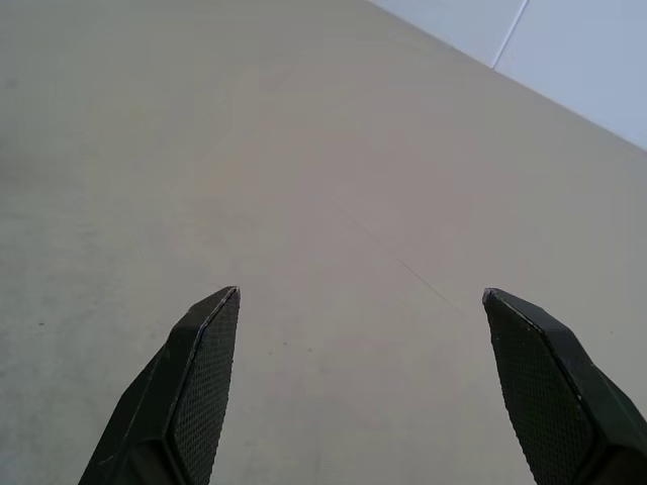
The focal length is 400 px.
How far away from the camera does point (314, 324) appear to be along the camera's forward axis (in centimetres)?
19.3

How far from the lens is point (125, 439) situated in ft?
0.199

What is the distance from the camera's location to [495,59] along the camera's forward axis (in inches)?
22.70

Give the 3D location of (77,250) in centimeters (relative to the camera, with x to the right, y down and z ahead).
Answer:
(-12.8, 0.7, 20.6)

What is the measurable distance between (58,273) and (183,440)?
0.553ft

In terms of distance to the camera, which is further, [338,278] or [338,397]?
[338,278]

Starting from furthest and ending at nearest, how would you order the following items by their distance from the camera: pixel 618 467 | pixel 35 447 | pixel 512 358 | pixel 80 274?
1. pixel 80 274
2. pixel 35 447
3. pixel 512 358
4. pixel 618 467

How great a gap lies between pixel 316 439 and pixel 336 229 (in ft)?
0.454

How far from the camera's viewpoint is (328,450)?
0.443 ft

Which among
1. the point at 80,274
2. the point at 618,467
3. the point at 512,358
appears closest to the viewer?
the point at 618,467

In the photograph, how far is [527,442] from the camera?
8.0 centimetres

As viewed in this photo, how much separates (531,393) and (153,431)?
71mm

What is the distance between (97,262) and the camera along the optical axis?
20.3 cm

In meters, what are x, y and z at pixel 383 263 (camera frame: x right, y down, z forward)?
(0.037, 0.016, 0.239)

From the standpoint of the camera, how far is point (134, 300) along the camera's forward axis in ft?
0.627

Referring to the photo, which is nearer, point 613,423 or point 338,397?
point 613,423

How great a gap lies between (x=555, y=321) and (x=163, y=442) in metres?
0.077

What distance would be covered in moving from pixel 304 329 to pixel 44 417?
0.108 meters

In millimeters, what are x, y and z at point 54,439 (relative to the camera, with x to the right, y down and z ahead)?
(-99, 76, 145)

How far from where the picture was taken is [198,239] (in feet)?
0.739

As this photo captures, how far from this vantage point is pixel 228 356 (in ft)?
0.312

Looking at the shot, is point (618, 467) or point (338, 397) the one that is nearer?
point (618, 467)
